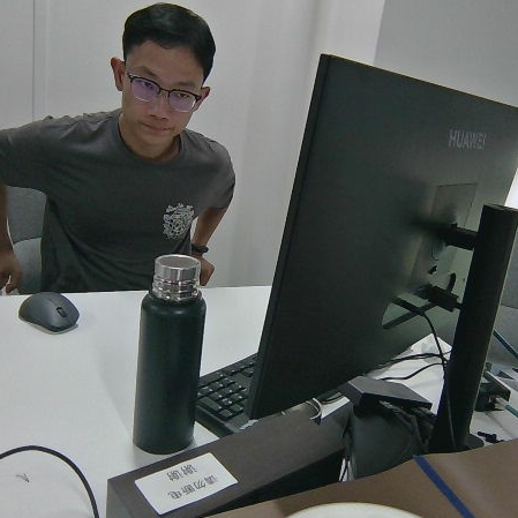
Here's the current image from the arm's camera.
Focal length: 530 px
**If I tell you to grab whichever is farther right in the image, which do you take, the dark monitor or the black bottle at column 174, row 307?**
The dark monitor

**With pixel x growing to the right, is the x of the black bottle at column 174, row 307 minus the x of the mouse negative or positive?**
Positive

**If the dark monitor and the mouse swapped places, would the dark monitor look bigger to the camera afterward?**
No

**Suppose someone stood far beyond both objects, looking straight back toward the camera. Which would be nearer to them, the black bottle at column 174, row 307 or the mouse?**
The mouse

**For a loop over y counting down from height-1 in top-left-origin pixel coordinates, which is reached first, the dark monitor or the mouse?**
The mouse

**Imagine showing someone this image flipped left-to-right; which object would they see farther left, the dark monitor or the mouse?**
The dark monitor

